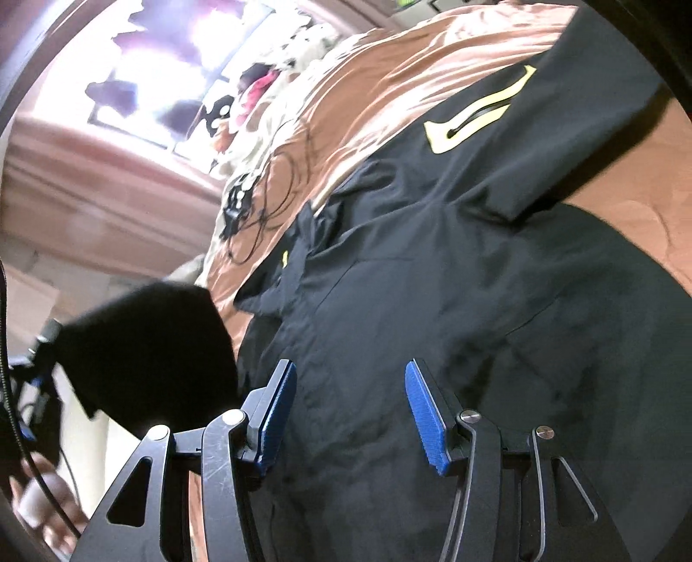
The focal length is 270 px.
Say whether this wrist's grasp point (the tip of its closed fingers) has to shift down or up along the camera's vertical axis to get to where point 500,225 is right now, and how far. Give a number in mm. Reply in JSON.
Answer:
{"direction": "up", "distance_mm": 88}

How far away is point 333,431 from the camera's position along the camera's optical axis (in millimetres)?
235

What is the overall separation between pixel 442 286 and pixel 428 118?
0.241 metres

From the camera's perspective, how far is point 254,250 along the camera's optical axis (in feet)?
2.041

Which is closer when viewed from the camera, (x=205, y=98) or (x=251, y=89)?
(x=251, y=89)

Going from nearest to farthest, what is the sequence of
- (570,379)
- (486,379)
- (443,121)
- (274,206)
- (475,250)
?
(570,379) → (486,379) → (475,250) → (443,121) → (274,206)

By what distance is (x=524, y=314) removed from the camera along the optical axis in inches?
5.42

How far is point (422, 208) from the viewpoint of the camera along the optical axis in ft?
0.780

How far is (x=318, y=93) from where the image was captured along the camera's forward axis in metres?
0.496

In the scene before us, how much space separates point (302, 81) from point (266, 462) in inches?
44.01

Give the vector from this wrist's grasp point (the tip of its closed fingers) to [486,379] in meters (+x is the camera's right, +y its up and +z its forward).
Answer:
(0.087, -0.016, 0.017)

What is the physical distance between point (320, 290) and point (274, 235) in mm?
292

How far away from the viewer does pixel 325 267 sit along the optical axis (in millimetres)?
348

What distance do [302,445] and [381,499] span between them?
5.03 inches

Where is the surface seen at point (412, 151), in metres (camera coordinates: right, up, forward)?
(0.078, 0.176, 0.282)

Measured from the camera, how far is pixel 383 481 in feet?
0.558

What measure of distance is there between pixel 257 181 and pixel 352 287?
0.497 metres

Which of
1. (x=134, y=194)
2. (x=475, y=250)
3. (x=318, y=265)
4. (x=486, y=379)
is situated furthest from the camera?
(x=134, y=194)

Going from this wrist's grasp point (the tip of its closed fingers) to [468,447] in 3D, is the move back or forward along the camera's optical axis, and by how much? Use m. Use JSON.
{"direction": "back", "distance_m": 0.065}

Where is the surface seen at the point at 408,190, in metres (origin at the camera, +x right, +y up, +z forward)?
(0.066, 0.116, 0.267)

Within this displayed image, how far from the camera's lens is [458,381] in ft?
0.522

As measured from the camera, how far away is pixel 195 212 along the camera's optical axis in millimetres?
1276

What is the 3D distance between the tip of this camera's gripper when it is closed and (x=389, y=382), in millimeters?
88

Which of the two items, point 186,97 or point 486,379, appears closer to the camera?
point 486,379

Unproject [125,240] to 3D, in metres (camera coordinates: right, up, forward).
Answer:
(-1.354, 0.344, 1.164)

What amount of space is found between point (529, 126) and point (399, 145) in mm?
201

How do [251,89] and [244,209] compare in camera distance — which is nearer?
[244,209]
